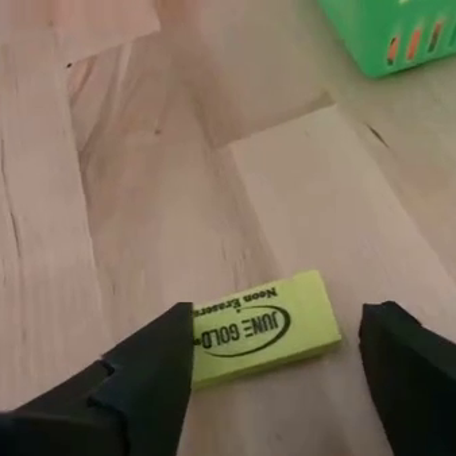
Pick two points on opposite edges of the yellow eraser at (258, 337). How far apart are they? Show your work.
True size ≈ 2.1 cm
Endpoints: (245, 291), (268, 367)
Size in the image = √((268 − 245)² + (367 − 291)²) = 79 px
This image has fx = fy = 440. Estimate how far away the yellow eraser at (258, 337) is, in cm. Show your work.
Distance from the camera = focal length × true size / size in the image = 440 × 2.1 / 79 = 11.7 cm
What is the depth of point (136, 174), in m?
0.151
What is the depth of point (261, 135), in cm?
15.0
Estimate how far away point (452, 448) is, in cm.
6.9
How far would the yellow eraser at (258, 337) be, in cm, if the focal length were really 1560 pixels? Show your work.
Distance from the camera = focal length × true size / size in the image = 1560 × 2.1 / 79 = 41.5 cm
